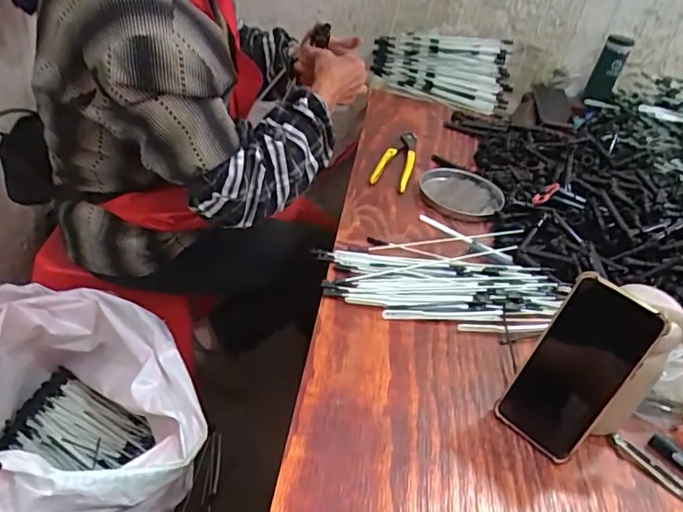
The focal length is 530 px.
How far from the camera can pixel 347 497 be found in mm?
424

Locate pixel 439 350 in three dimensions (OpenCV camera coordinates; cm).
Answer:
(10.7, 10.3, 57.4)

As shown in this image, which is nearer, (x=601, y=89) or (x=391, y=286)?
(x=391, y=286)

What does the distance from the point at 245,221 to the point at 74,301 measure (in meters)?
0.36

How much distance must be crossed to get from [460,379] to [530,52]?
107.6 centimetres

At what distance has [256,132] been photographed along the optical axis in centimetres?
70.1

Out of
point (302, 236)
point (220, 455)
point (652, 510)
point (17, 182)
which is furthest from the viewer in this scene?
point (220, 455)

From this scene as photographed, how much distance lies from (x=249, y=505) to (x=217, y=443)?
0.15 metres

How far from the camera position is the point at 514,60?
1.32 meters

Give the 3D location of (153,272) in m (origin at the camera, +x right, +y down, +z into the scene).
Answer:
(-0.310, 0.028, 0.868)

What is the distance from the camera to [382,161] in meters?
0.87

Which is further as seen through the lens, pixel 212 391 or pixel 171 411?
pixel 212 391

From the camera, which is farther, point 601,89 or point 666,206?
point 601,89

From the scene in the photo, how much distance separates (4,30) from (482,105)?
100.0 centimetres

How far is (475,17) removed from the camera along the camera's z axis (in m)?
1.34

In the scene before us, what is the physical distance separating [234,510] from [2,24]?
106.0 centimetres

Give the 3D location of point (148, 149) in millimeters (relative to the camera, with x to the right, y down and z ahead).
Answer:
(-237, -131, 647)

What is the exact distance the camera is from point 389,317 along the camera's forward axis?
59.2 cm

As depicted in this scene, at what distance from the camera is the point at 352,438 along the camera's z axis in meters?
0.46

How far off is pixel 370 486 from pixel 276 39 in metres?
0.72

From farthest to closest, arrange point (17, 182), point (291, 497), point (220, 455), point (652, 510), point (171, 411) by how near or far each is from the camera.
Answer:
point (220, 455) > point (17, 182) > point (171, 411) > point (652, 510) > point (291, 497)

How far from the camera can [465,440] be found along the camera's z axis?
48.6 cm

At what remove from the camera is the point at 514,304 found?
624mm
